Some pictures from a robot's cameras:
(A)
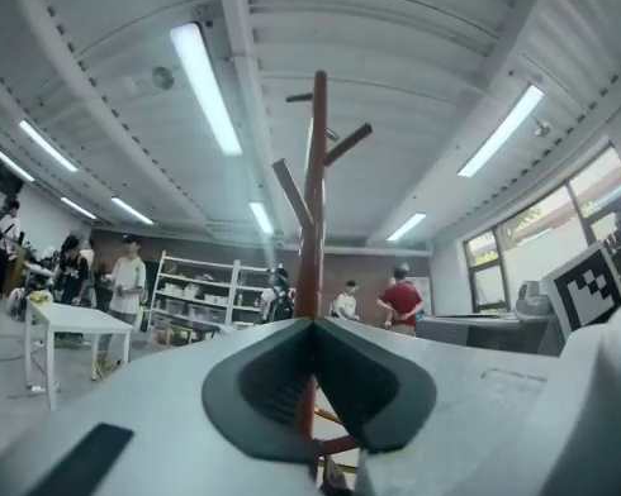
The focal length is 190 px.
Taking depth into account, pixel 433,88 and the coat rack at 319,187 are 6.1 feet apart.
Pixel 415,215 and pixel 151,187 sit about 15.4 feet from each other.
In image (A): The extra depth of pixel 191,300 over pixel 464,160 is 6.4 feet.
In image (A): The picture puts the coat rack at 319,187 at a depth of 0.9 feet.
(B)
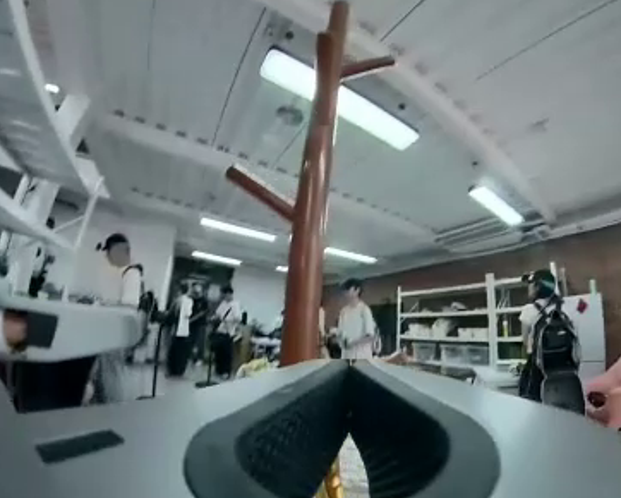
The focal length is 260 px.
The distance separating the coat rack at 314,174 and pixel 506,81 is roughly 7.0 feet.
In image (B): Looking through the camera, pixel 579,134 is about 5.0 feet away.
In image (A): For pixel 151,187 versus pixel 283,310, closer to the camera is pixel 283,310.
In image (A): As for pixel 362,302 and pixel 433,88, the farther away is pixel 362,302.
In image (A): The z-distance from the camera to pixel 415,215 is 8.8 feet.
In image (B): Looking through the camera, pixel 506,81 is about 4.5 feet away.
